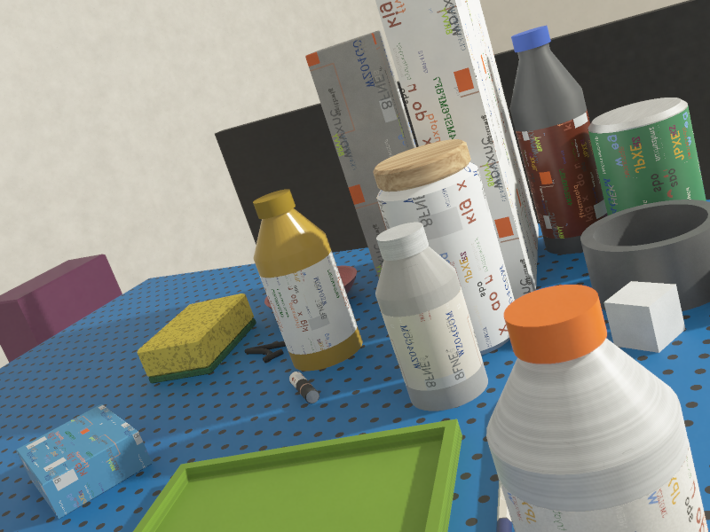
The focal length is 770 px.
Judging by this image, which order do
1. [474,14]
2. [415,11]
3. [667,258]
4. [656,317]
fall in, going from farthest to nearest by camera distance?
1. [474,14]
2. [415,11]
3. [667,258]
4. [656,317]

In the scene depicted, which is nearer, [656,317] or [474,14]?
[656,317]

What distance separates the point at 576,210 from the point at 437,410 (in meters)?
0.254

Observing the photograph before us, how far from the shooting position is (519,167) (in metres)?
0.709

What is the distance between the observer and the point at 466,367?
47.8cm

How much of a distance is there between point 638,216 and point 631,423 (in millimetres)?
375

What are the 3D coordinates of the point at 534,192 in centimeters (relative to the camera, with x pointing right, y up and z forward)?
(15.6, 6.4, 66.8)

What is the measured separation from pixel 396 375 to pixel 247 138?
761mm

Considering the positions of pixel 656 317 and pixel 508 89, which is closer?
pixel 656 317

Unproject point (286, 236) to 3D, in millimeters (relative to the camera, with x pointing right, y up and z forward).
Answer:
(-52, 22, 579)

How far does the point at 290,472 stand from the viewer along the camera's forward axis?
46.5 cm

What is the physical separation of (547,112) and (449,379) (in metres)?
0.266

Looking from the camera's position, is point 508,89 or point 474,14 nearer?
point 474,14

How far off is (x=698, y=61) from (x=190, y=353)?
64.6 cm

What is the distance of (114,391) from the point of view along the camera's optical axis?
2.306 ft

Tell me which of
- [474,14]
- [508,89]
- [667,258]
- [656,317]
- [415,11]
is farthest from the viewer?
[508,89]

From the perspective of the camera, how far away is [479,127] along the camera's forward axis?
55.6 cm

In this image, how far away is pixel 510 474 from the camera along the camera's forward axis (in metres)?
0.246

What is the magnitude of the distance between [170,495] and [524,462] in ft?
0.976

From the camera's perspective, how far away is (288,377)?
60.8cm

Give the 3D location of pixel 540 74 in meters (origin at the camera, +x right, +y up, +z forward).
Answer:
(0.152, 0.157, 0.627)

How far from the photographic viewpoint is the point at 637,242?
1.898 ft

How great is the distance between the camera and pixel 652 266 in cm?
49.8
